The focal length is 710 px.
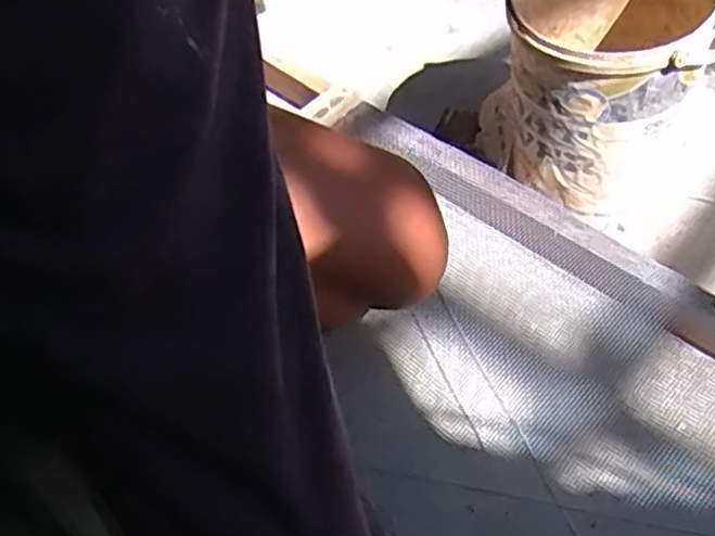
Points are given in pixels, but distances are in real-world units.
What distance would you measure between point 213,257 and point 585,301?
1.686ft

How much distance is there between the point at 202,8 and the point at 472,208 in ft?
1.759

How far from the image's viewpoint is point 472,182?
0.686 metres

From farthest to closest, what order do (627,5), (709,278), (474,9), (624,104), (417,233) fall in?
(474,9)
(627,5)
(709,278)
(624,104)
(417,233)

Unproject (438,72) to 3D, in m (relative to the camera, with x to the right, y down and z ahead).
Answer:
(0.101, -0.232, 0.862)

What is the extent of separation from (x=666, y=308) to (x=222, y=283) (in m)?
0.481

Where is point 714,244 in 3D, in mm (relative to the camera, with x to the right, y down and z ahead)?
(344, -24, 644)

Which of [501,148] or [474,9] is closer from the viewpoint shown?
[501,148]

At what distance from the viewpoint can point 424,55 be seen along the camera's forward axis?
90.5cm

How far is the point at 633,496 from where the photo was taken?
0.516 m

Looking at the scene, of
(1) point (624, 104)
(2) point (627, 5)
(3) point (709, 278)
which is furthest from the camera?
(2) point (627, 5)

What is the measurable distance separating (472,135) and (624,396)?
34.2 cm

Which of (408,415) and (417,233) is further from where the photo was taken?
(408,415)

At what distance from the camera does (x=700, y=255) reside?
0.636m

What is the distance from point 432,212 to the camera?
521 millimetres

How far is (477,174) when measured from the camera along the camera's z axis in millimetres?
681

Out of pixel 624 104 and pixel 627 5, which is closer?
pixel 624 104

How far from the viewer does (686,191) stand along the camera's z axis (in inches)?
27.17

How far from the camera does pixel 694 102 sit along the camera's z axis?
781mm

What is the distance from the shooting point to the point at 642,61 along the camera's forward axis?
0.536 metres

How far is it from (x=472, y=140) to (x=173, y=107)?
2.023 feet

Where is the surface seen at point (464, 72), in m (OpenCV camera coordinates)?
(0.130, -0.229, 0.848)

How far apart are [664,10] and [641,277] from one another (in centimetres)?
25.9
